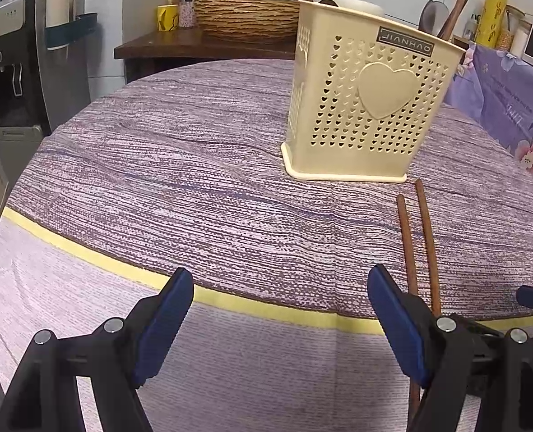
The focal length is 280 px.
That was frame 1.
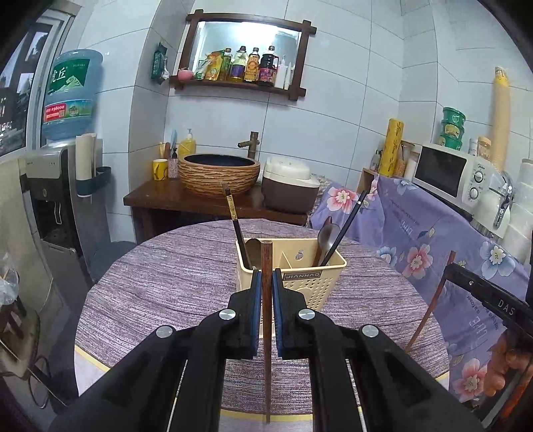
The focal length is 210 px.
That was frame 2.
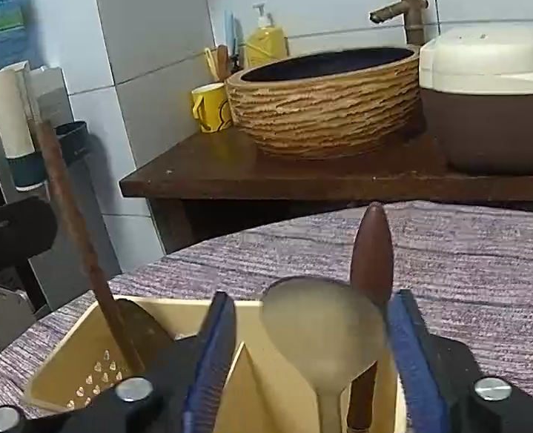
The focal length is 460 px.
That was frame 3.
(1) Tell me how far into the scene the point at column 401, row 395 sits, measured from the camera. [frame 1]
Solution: 123 mm
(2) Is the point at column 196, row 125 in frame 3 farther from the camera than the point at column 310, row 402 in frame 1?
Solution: yep
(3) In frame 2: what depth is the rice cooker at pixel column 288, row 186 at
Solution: 733 mm
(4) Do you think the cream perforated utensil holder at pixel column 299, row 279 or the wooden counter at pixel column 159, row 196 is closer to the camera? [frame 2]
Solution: the cream perforated utensil holder
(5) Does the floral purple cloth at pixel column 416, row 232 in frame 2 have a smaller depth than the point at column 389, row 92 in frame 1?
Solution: nope
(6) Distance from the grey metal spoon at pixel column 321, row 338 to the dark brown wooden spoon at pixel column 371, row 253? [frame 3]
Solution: 34 mm
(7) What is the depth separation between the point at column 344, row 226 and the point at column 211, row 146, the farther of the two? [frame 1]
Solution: 56 mm
